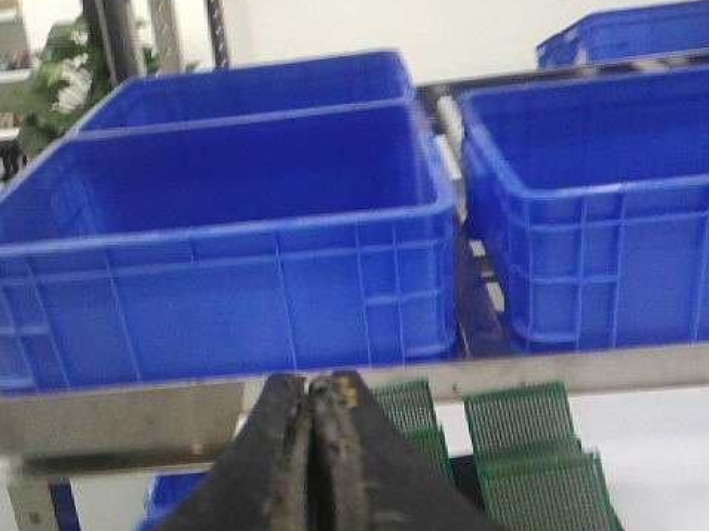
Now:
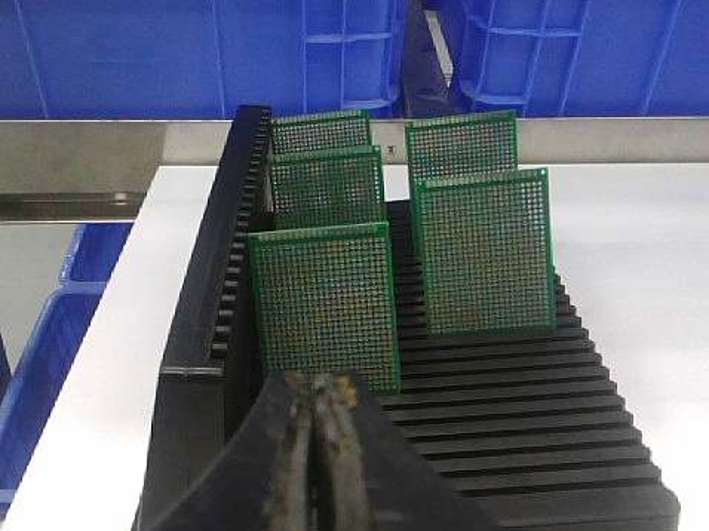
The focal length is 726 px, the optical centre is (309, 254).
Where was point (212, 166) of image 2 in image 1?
hidden
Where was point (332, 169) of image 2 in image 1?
hidden
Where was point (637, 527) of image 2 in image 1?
out of view
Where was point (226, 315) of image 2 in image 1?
out of view
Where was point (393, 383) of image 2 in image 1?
out of view
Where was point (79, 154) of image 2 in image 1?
[168, 414]
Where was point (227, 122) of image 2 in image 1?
hidden
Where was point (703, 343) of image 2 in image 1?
out of view
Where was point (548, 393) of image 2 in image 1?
out of view
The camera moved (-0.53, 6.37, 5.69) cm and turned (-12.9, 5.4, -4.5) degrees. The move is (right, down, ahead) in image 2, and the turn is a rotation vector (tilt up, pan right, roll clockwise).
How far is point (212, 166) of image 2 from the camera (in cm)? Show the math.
In image 1: hidden, so can't triangulate
Depth by eye ≈ 58.8 cm
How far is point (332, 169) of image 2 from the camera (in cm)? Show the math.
In image 1: hidden, so can't triangulate
Depth by eye ≈ 38.2 cm
